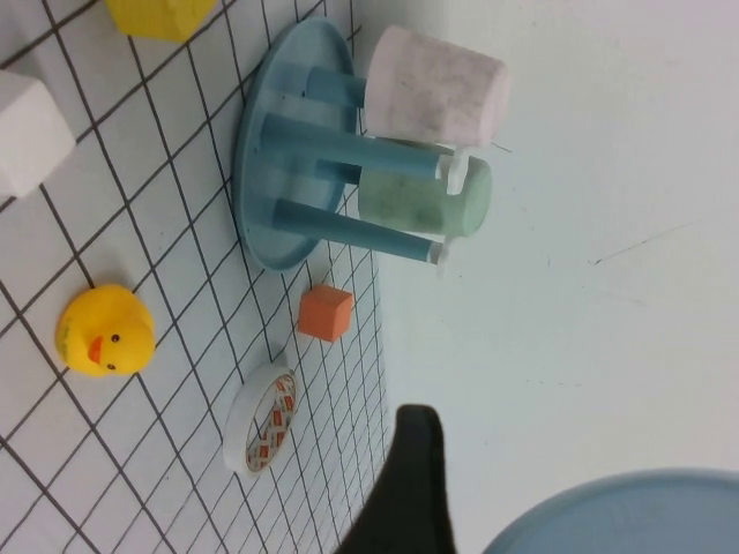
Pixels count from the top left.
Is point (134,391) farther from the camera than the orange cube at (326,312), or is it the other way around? orange cube at (326,312)
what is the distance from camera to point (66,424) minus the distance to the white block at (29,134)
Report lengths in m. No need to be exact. 0.10
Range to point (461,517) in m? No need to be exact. 1.22
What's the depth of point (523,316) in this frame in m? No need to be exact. 0.79
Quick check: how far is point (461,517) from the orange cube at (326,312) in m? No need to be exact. 0.74
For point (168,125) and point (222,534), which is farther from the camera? point (222,534)
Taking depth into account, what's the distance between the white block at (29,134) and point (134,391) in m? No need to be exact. 0.20
